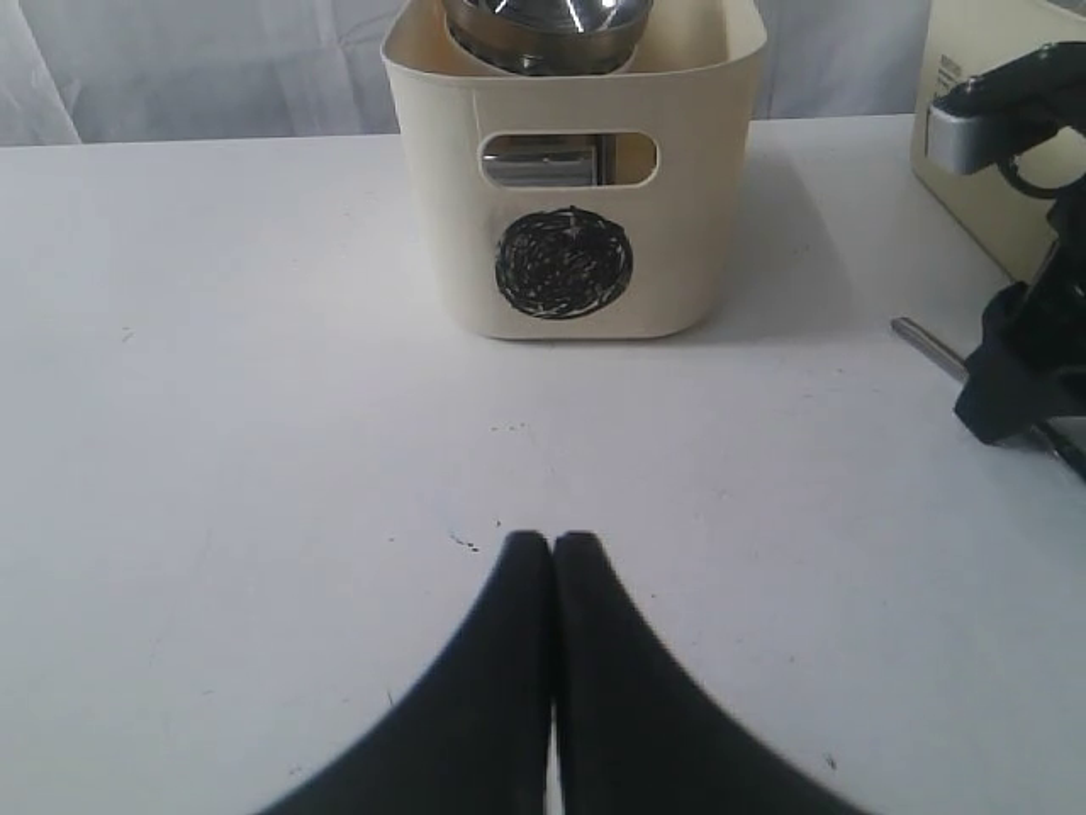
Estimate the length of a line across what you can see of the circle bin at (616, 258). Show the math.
Real size ≈ 15.7 cm
Edge pixels: (409, 169), (740, 169)
Size in pixels = 740 − 409 = 331 px
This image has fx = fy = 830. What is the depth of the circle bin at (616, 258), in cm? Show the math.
Distance from the camera = focal length × real size / size in pixels = 830 × 15.7 / 331 = 39.4 cm
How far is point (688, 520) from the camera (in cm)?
33.6
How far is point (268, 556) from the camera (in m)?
0.33
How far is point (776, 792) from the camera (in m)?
0.06
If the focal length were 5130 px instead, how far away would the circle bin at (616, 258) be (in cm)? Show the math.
Distance from the camera = focal length × real size / size in pixels = 5130 × 15.7 / 331 = 243.3 cm
